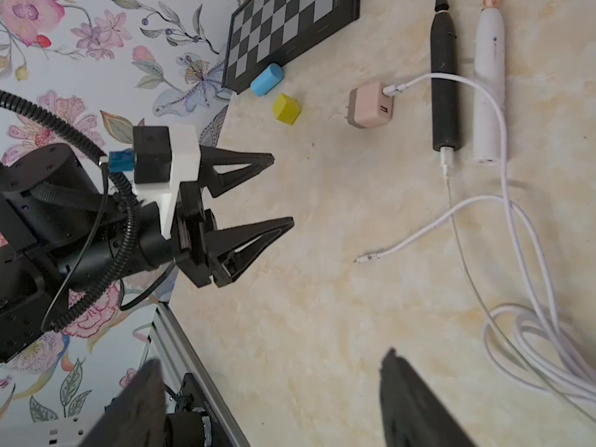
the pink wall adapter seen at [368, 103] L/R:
right
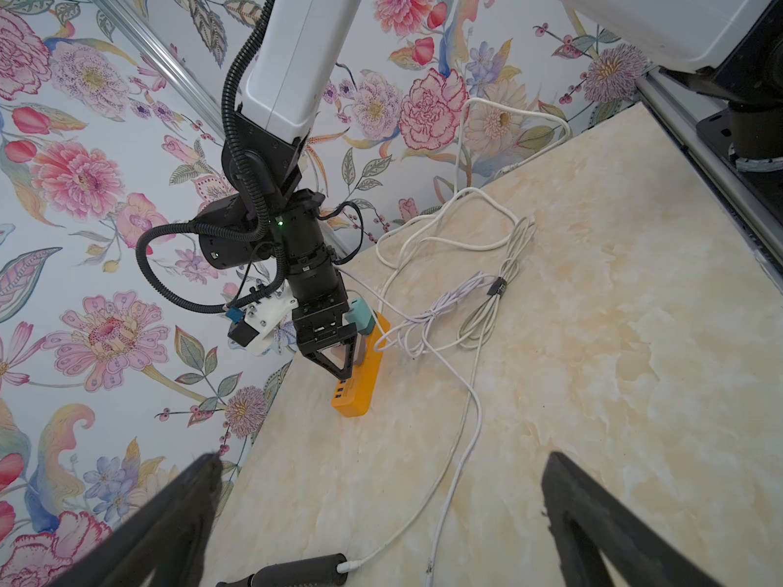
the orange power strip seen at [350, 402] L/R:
left
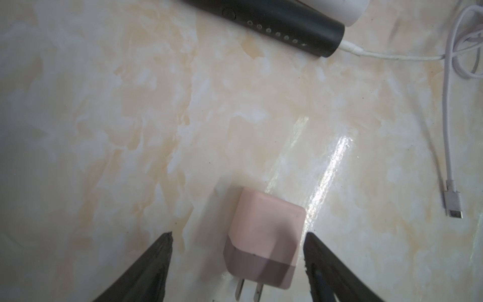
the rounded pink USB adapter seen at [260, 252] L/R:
right
